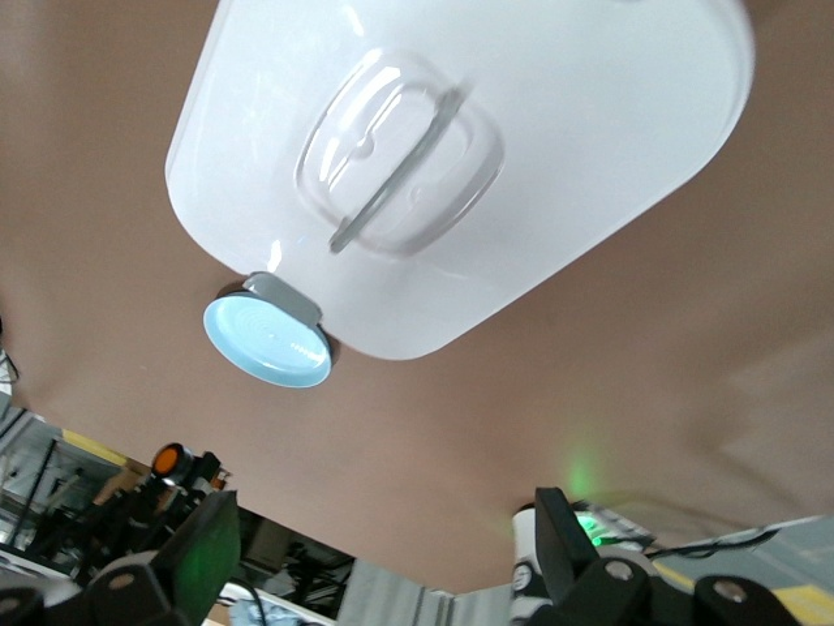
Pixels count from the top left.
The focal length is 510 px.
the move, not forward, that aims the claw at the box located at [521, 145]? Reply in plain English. It needs 6.6 cm right and 13.6 cm up.
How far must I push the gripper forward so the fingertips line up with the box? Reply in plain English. Around 11.7 cm forward.
